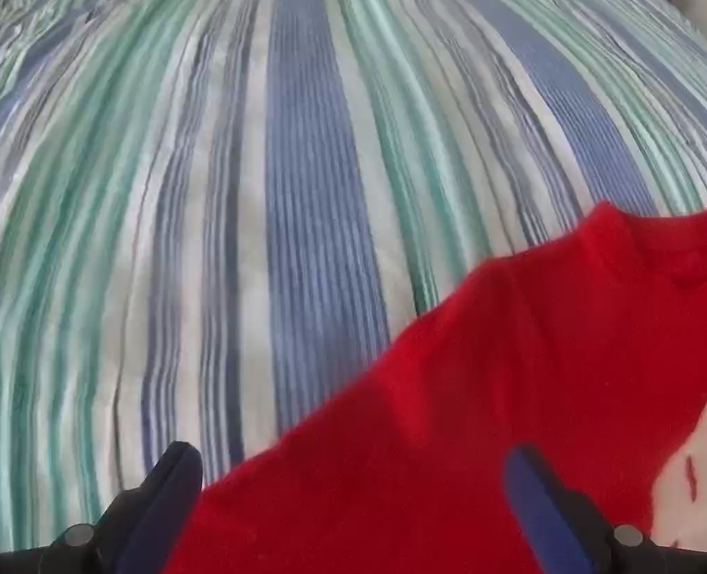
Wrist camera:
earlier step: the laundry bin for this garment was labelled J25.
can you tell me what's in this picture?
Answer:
a red long-sleeved top with a pale patch at its right edge is lying on fabric with blue, green and white stripes, with two dark gripper fingers at the bottom.
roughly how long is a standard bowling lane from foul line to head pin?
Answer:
about 18 metres (60 feet)
What's the distance to the sweater near [598, 400] from the camera position? Use meters.
Answer:
0.165 m.
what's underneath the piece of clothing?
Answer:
a striped cloth
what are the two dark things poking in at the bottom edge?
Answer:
gripper fingers
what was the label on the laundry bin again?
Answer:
the laundry bin was labelled J25.
Less than 0.11 m between the lens and the point at [668, 192]?
Answer:
No.
